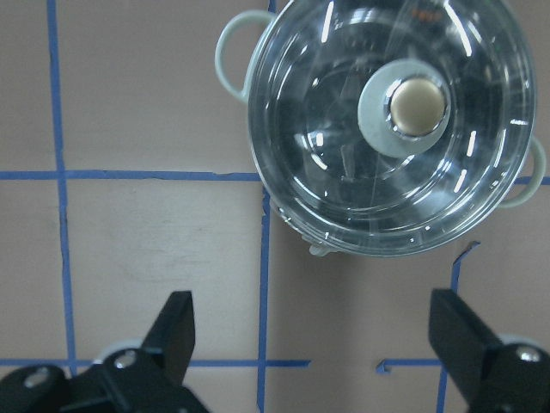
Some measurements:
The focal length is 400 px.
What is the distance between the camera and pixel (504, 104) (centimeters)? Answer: 34.8 centimeters
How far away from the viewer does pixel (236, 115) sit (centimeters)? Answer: 46.3 centimeters
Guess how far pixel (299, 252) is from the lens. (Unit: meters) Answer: 0.494 meters
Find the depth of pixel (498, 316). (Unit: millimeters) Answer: 517 millimeters
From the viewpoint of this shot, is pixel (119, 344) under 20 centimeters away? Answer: no
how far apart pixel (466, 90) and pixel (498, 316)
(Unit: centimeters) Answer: 30.9 centimeters
